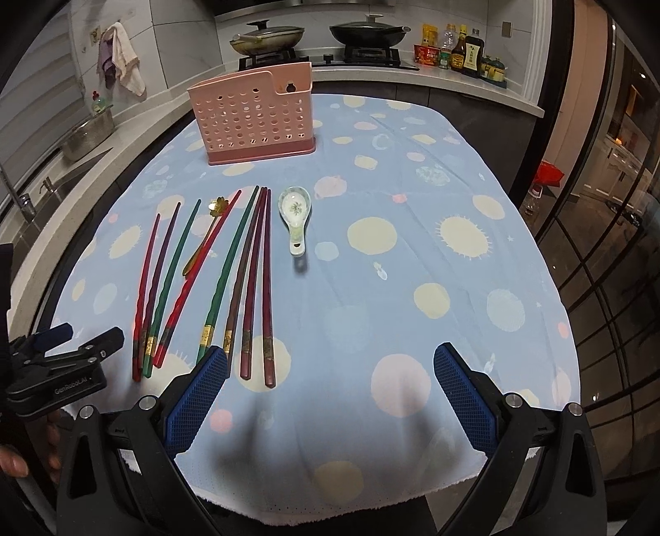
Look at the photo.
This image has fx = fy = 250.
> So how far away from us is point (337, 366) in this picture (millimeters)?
181 mm.
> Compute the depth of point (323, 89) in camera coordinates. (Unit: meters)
0.679 m.
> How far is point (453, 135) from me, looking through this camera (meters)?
0.425 m.
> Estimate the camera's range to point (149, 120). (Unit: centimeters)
49.8 cm.
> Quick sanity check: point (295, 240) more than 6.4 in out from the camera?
Yep.
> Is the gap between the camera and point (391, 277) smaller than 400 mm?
Yep.
